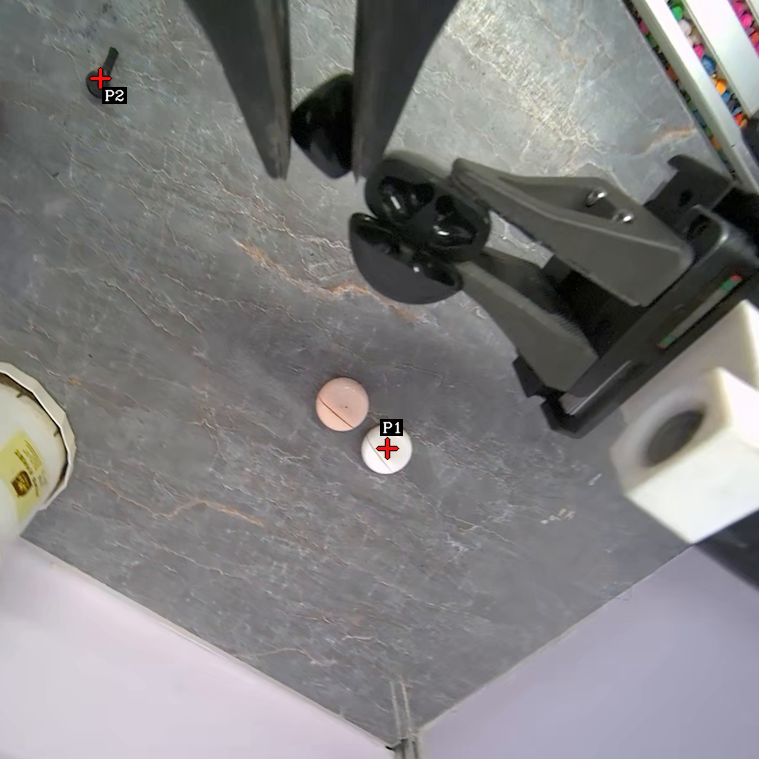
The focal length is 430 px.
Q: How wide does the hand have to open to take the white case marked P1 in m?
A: Approximately 0.051 m.
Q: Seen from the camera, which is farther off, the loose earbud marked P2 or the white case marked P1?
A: The white case.
